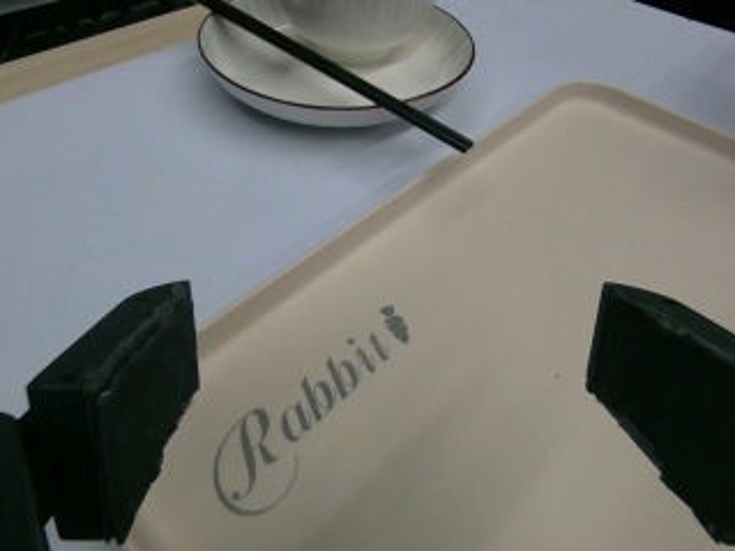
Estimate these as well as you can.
Which is further into the scene, the tray at 554,289 or point 489,501?

The tray at 554,289.

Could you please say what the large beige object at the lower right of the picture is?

It is a tray with a raised edge.

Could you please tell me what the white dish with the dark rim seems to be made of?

Glazed ceramic

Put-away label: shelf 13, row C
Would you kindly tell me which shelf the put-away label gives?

The label gives shelf 13.

Could you estimate how far point 664,245 is from the camera?

10.5 inches.

Looking at this photo, would you say point 286,478 is nearer to the camera than point 339,134? True or false?

True.

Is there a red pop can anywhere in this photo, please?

No, there is no red pop can in this photo.

